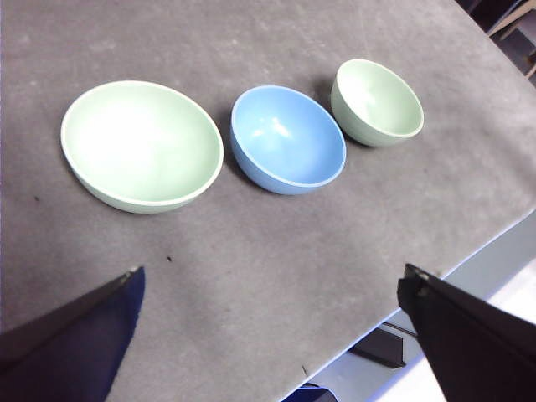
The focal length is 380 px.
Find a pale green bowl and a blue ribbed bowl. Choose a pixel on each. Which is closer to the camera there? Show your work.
Pale green bowl: pixel (143, 145), depth: about 39.1 cm
Blue ribbed bowl: pixel (286, 138), depth: about 47.4 cm
Depths: 39.1 < 47.4
Answer: pale green bowl
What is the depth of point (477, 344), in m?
0.093
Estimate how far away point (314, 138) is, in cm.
46.7
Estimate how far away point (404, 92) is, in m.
0.568
